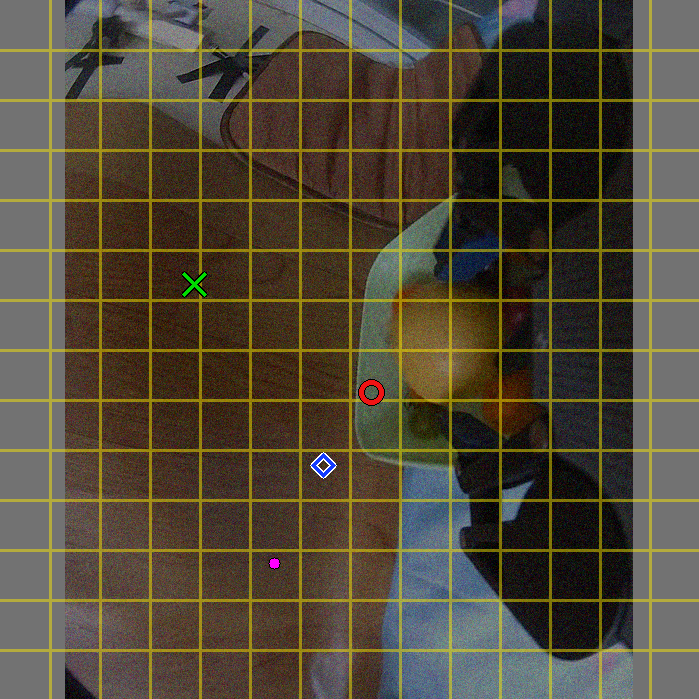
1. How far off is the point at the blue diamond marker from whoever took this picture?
approx. 267 millimetres
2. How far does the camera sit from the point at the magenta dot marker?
approx. 219 millimetres
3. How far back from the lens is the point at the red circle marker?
approx. 251 millimetres
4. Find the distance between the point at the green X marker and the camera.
approx. 216 millimetres
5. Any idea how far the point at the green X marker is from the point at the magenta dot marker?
approx. 235 millimetres
